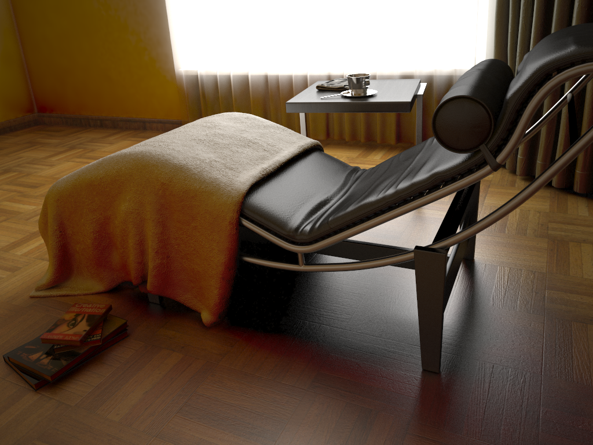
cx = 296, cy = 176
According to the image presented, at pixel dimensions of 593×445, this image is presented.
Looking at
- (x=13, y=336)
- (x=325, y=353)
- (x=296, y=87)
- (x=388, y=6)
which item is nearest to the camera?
(x=325, y=353)

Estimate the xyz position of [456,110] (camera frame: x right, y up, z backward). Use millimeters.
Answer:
(341, 141, -1090)

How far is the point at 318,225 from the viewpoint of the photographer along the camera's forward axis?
1.38 metres

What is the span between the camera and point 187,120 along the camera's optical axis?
375 cm

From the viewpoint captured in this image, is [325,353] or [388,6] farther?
[388,6]

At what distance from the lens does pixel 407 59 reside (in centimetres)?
293

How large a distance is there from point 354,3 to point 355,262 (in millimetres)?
2032

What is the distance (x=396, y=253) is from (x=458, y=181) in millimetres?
509

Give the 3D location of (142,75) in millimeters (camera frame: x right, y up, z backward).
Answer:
(-1177, 768, -3900)

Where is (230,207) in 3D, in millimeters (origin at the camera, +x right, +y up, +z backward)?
(-183, -85, -1421)

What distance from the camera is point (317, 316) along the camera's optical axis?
5.10 ft

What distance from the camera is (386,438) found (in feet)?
3.66

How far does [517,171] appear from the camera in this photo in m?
2.50

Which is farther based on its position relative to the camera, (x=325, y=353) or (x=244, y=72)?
(x=244, y=72)

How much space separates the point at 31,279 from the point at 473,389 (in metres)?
1.56

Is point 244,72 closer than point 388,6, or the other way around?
point 388,6

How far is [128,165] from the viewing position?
1542 millimetres

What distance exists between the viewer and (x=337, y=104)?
2011 millimetres

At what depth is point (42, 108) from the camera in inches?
178

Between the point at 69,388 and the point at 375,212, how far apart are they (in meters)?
0.92

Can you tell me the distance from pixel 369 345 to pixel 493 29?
1.94 metres

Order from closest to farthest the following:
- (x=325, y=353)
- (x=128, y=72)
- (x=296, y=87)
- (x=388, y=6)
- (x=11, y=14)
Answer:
(x=325, y=353) → (x=388, y=6) → (x=296, y=87) → (x=128, y=72) → (x=11, y=14)

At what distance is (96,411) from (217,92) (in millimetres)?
2592
